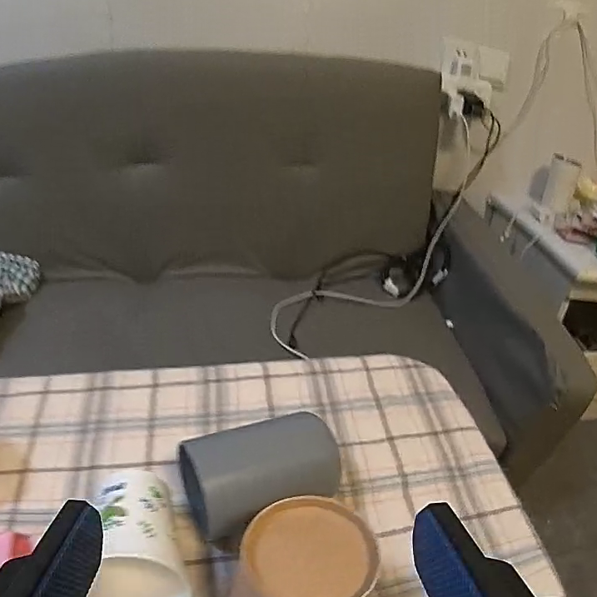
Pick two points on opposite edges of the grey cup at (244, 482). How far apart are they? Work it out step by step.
Actual size ≈ 11.4 cm
Edges: (186, 498), (340, 458)
Size in pixels = √((340 − 186)² + (498 − 458)²) = 159 px
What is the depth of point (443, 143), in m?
1.029
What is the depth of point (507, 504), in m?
0.386
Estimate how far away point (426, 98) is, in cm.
87.6
